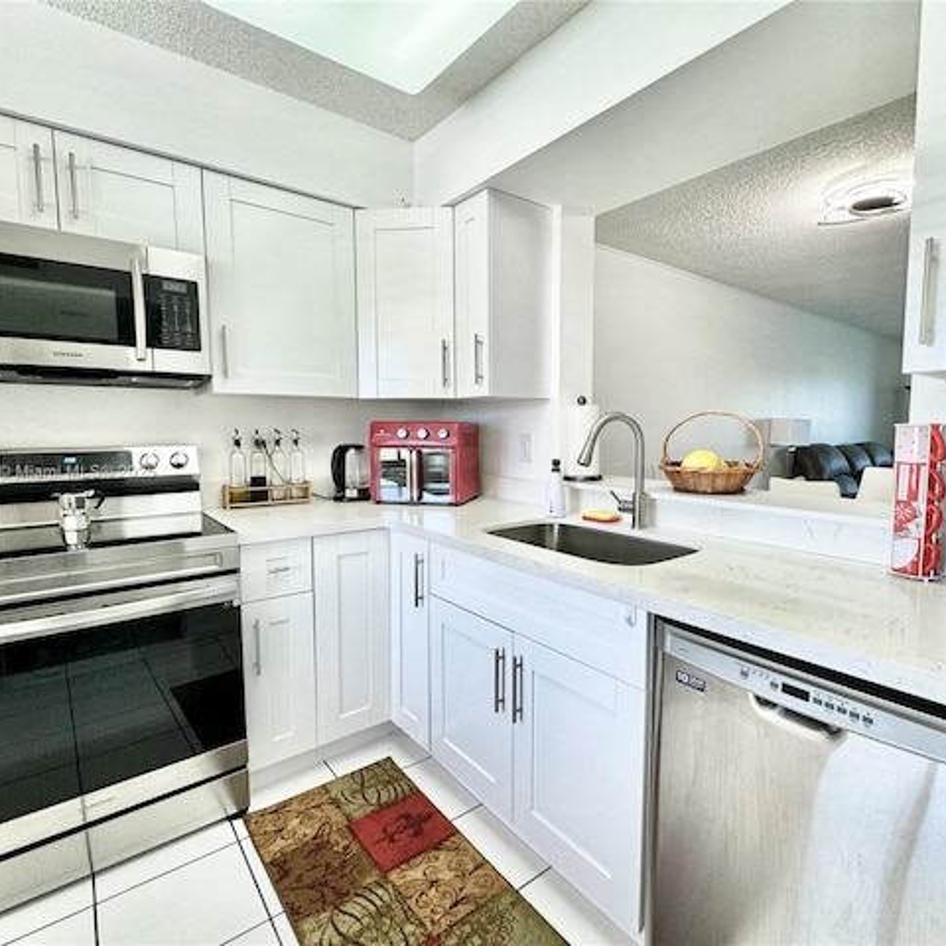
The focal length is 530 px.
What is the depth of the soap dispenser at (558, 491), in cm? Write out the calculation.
Endpoints: (557, 458), (556, 518)
Physical size ~ 22.6 cm
Size in the image = sqrt((557 - 556)**2 + (518 - 458)**2) = 60 px
Depth = focal length * physical size / size in the image = 530 * 22.6 / 60 = 199.6 cm
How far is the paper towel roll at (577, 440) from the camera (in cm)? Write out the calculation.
Endpoints: (579, 397), (581, 480)
Physical size ~ 33.6 cm
Size in the image = sqrt((581 - 579)**2 + (480 - 397)**2) = 83 px
Depth = focal length * physical size / size in the image = 530 * 33.6 / 83 = 214.6 cm
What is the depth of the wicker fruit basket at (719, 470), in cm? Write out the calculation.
Endpoints: (660, 454), (766, 454)
Physical size ~ 34.9 cm
Size in the image = 766 - 660 = 106 px
Depth = focal length * physical size / size in the image = 530 * 34.9 / 106 = 174.5 cm
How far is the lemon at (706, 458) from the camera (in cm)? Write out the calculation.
Endpoints: (680, 462), (726, 463)
Physical size ~ 15.4 cm
Size in the image = sqrt((726 - 680)**2 + (463 - 462)**2) = 46 px
Depth = focal length * physical size / size in the image = 530 * 15.4 / 46 = 177.4 cm
